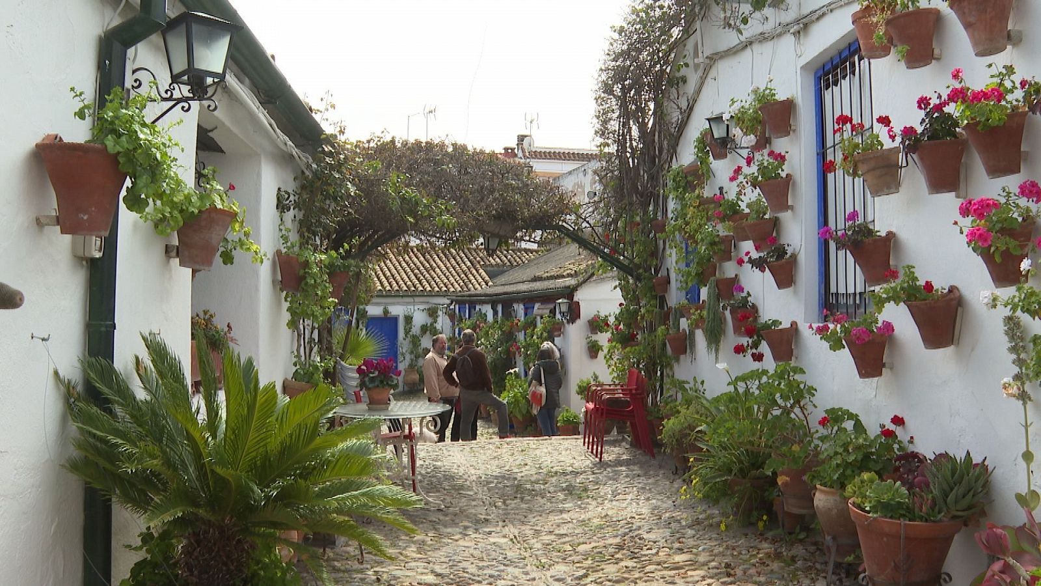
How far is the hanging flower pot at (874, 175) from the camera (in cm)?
485.2
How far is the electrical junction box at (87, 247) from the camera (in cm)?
365.6
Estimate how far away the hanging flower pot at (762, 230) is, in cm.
695.7
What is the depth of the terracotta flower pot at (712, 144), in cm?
818.0
